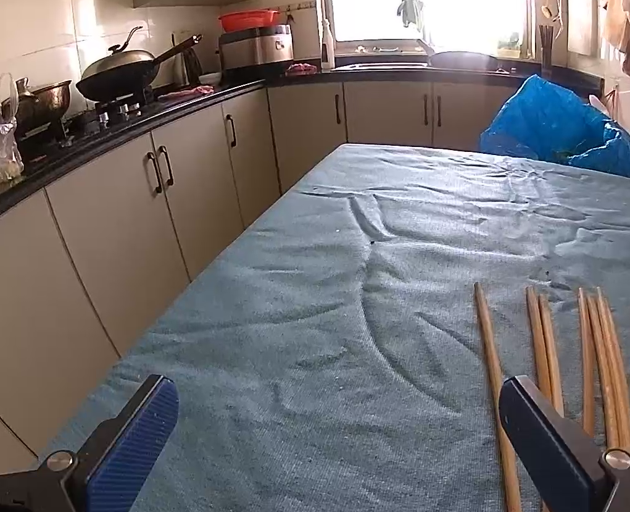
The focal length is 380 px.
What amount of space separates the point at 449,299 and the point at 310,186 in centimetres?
27.4

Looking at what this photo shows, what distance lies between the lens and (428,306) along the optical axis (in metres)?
0.278

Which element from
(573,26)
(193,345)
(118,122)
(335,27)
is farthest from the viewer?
(335,27)

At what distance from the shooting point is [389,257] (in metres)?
0.336

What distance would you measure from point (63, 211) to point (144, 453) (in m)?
0.885

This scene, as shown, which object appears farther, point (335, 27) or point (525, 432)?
point (335, 27)

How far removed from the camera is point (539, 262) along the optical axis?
0.309 meters

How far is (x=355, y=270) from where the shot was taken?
12.84 inches

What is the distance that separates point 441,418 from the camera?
0.633 feet

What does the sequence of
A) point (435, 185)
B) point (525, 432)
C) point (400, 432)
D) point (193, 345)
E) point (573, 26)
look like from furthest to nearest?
point (573, 26), point (435, 185), point (193, 345), point (400, 432), point (525, 432)

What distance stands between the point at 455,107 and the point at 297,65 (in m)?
0.862

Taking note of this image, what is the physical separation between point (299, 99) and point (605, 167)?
1309mm

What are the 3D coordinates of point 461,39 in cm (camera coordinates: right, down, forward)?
(77.7, -119.3, 172.3)

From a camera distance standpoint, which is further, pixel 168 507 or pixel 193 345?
pixel 193 345

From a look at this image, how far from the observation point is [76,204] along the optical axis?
0.791m

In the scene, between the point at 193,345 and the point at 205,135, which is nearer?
the point at 193,345

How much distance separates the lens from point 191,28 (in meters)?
1.748

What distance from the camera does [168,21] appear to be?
1.580 m

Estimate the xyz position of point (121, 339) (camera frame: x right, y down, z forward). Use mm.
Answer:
(-564, 237, 979)

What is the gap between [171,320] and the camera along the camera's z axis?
28.5cm

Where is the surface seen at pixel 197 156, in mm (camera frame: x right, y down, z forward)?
(-403, -340, 1227)

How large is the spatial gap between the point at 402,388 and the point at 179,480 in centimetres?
14.2

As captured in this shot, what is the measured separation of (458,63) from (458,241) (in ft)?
4.598
